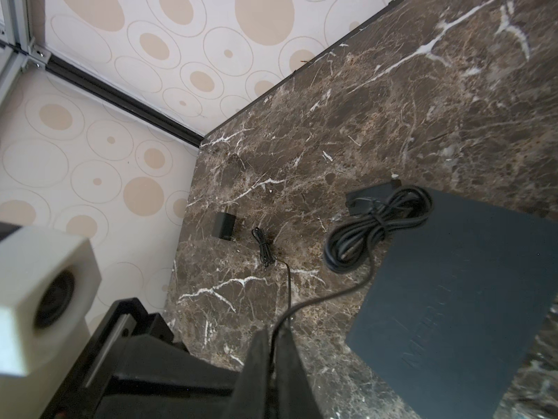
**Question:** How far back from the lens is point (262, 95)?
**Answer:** 55.3 cm

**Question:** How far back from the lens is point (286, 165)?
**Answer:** 40.3 cm

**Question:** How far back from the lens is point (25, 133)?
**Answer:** 49.8 cm

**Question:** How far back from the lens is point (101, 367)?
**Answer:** 11.0 cm

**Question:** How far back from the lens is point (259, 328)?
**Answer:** 34.8 cm

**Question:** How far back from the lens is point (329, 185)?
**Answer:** 32.6 cm

